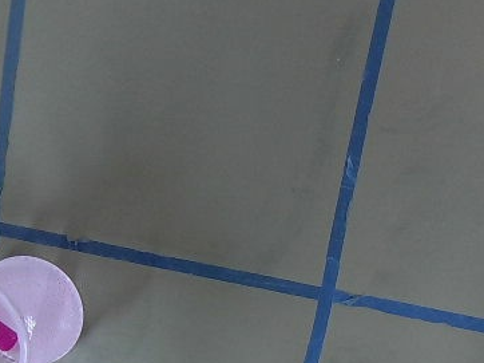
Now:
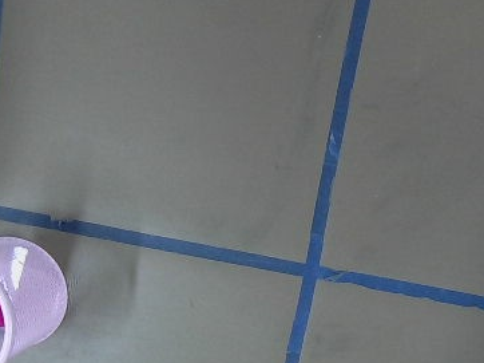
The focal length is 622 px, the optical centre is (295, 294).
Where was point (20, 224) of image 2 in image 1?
[38, 244]
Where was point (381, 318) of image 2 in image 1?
[397, 342]
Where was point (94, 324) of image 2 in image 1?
[109, 345]
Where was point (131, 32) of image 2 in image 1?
[149, 55]
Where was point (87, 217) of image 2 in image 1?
[104, 238]
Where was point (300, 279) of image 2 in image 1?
[315, 302]
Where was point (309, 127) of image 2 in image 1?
[327, 151]
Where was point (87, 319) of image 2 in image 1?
[102, 339]
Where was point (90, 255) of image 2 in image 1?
[105, 276]
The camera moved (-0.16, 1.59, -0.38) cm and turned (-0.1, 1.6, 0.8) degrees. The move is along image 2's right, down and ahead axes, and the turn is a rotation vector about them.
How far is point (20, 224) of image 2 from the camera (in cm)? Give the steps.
Same point in image 1: (38, 244)
Lens distortion: small
Without the rotation = (38, 244) rotated by (0.1, -1.6, -0.8) degrees = (17, 246)
Shift in y = 246 − 224 = 22 px
Pixels from centre = 246 − 294 = -48 px
Depth = (focal length × move down − pixels from centre × move ahead) / shift = (622 × 1.59 − (-48) × (-0.38)) / 22 = (988.98 − 18.24) / 22 = 970.74 / 22 = 44.1 cm
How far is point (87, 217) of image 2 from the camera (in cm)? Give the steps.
Same point in image 1: (104, 238)
Lens distortion: small
Without the rotation = (104, 238) rotated by (0.1, -1.6, -0.8) degrees = (84, 239)
Shift in y = 239 − 217 = 22 px
Pixels from centre = 239 − 294 = -55 px
Depth = (focal length × move down − pixels from centre × move ahead) / shift = (622 × 1.59 − (-55) × (-0.38)) / 22 = (988.98 − 20.9) / 22 = 968.08 / 22 = 44.0 cm
